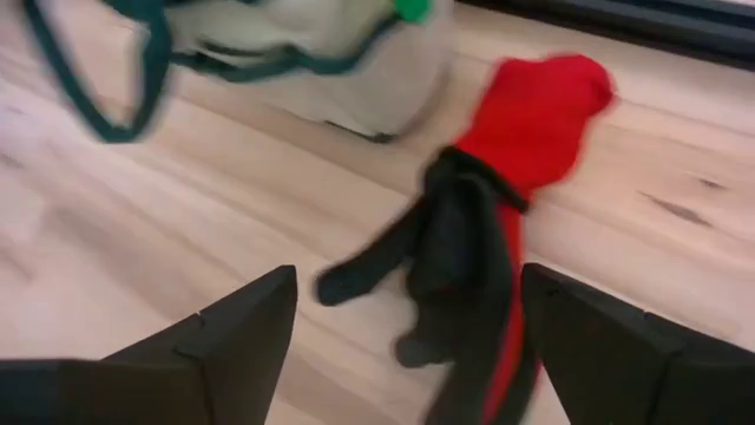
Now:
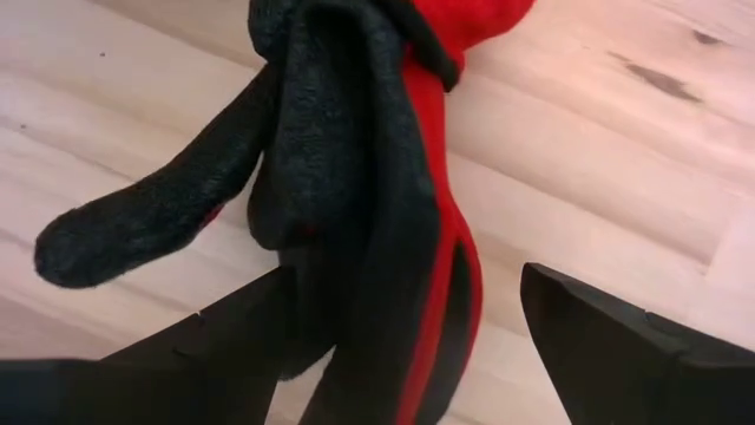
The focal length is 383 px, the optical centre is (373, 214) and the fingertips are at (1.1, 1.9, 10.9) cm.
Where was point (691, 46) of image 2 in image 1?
[702, 189]
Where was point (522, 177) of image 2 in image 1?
[577, 270]
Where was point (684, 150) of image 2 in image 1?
[702, 259]
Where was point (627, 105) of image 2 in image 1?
[654, 226]
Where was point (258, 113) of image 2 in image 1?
[417, 225]
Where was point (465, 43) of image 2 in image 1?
[531, 187]
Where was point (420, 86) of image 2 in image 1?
[506, 213]
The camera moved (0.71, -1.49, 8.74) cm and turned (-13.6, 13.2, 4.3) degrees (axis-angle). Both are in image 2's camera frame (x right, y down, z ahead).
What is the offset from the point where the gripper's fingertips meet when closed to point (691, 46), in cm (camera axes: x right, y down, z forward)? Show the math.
In image 1: (702, 189)
Lens distortion: small
Corrected for the turn = (702, 189) rotated by (13.6, -13.2, -4.3) degrees = (577, 86)
Shift in x = 577 - 691 = -114 px
Pixels from centre = 577 - 373 = 204 px
Depth = (focal length × move right - pixels from centre × move ahead) / shift = (383 × 0.71 - 204 × 8.74) / (-114) = (271.93 - 1782.96) / (-114) = -1511.03 / (-114) = 13.3 cm
Right of the camera ≈ 11.2 cm
Down from the camera ≈ -5.9 cm
From the fingertips = (right, down, depth) - fingertips = (11.2, -5.9, 13.3) - (1.1, 1.9, 10.9) = (10.1, -7.8, 2.4) cm
Between the fingers? no
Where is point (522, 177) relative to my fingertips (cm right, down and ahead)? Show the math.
In image 1: (577, 270)
Lens distortion: small
Corrected for the turn = (577, 270) rotated by (13.6, -13.2, -4.3) degrees = (474, 166)
Shift in x = 474 - 522 = -48 px
Pixels from centre = 474 - 373 = 101 px
Depth = (focal length × move right - pixels from centre × move ahead) / shift = (383 × 0.71 - 101 × 8.74) / (-48) = (271.93 - 882.74) / (-48) = -610.81 / (-48) = 12.7 cm
Right of the camera = (x - centre x) × depth / focal length = (522 - 373) × 12.7 / 383 = 4.9 cm
Down from the camera = (y - centre y) × depth / focal length = (177 - 214) × 12.7 / 383 = -1.2 cm
From the fingertips = (right, down, depth) - fingertips = (4.9, -1.2, 12.7) - (1.1, 1.9, 10.9) = (3.8, -3.1, 1.8) cm
Between the fingers? no
